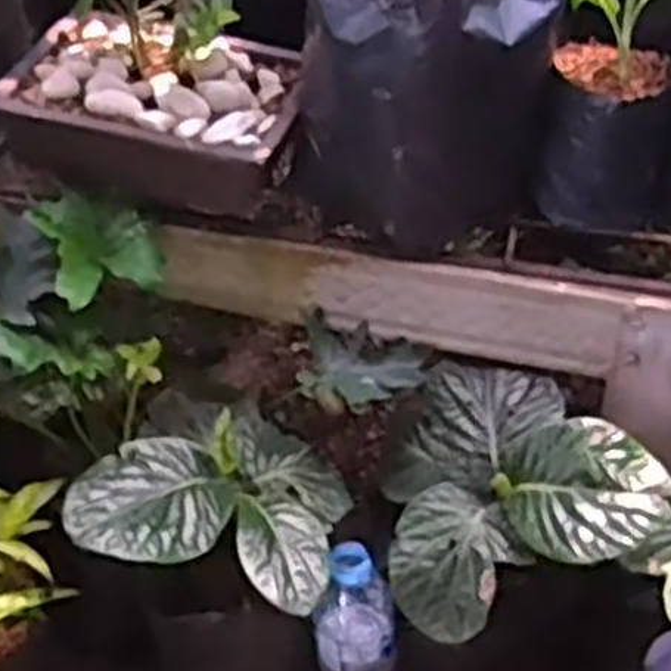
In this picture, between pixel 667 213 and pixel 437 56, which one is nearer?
pixel 437 56

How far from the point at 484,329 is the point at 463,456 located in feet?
0.34

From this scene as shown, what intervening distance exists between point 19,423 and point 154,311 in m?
0.17

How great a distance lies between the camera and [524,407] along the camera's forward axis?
0.85 m

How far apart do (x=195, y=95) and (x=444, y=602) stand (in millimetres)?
435

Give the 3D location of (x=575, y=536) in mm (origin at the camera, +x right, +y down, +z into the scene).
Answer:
(172, 144, 774)

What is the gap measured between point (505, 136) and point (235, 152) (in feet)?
0.67

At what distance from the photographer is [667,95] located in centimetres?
80.4

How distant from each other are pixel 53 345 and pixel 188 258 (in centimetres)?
12.9

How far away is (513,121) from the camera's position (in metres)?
0.82

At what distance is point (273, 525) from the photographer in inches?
32.72

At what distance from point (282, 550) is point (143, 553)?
0.10 metres

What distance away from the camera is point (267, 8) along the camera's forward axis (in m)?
1.02

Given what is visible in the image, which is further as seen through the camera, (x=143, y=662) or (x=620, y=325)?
(x=143, y=662)

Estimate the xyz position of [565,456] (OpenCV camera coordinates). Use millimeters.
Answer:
(174, 92, 822)

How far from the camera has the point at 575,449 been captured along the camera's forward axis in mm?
802

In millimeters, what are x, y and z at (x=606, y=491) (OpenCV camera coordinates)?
(195, 113, 780)

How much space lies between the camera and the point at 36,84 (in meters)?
0.86

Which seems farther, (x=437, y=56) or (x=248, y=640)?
(x=248, y=640)

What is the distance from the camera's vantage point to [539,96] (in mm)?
817

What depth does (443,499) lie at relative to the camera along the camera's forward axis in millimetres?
847
